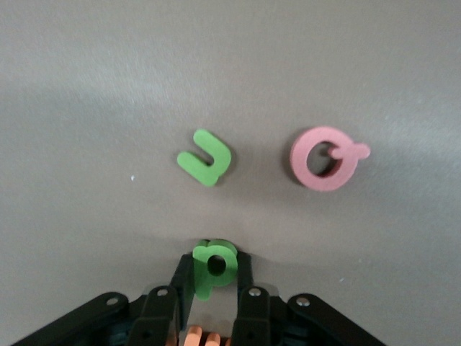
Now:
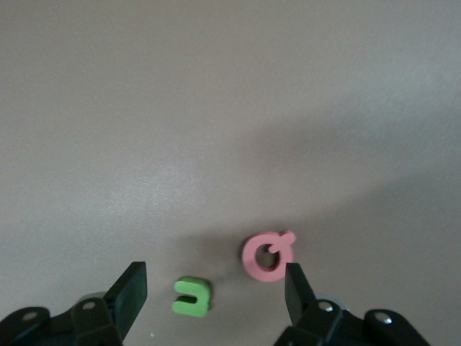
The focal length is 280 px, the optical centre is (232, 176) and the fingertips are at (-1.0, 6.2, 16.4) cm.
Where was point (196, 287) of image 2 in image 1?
[219, 148]
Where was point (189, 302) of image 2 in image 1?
[202, 161]
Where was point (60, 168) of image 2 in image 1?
out of view
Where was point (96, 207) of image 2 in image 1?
out of view
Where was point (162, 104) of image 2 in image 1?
out of view
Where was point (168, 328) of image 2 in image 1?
[157, 179]
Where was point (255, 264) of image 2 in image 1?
[305, 160]
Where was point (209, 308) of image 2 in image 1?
[219, 182]
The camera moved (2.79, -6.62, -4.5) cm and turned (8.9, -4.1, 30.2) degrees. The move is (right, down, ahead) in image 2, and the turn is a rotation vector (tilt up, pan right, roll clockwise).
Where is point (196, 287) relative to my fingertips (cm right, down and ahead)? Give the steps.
In image 1: (219, 148)
Lens distortion: small
With the camera's turn undone = (219, 148) rotated by (-8.9, 4.1, -30.2) degrees = (237, 195)
Shift in y = 195 - 287 = -92 px
Pixels from centre = 195 - 176 = 19 px
Depth = (focal length * move down - pixels from centre * move ahead) / shift = (280 * (-6.62) - 19 * (-4.5)) / (-92) = (-1853.6 - (-85.5)) / (-92) = -1768.1 / (-92) = 19.2 cm
Right of the camera = (x - centre x) * depth / focal length = (196 - 232) * 19.2 / 280 = -2.5 cm
Down from the camera = (y - centre y) * depth / focal length = (287 - 176) * 19.2 / 280 = 7.6 cm
From the fingertips = (right, down, depth) - fingertips = (-2.5, 7.6, 19.2) - (-1.0, 6.2, 16.4) = (-1.5, 1.4, 2.8) cm
Would closing now pinch that exact spot? no
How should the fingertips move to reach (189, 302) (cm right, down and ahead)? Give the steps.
In image 1: (202, 161)
Lens distortion: small
With the camera's turn undone = (202, 161) rotated by (-8.9, 4.1, -30.2) degrees = (229, 215)
Shift in y = 215 - 302 = -87 px
Pixels from centre = 215 - 176 = 39 px
Depth = (focal length * move down - pixels from centre * move ahead) / shift = (280 * (-6.62) - 39 * (-4.5)) / (-87) = (-1853.6 - (-175.5)) / (-87) = -1678.1 / (-87) = 19.3 cm
Right of the camera = (x - centre x) * depth / focal length = (189 - 232) * 19.3 / 280 = -3.0 cm
Down from the camera = (y - centre y) * depth / focal length = (302 - 176) * 19.3 / 280 = 8.7 cm
From the fingertips = (right, down, depth) - fingertips = (-3.0, 8.7, 19.3) - (-1.0, 6.2, 16.4) = (-2.0, 2.5, 2.9) cm
Would closing now pinch that exact spot? no
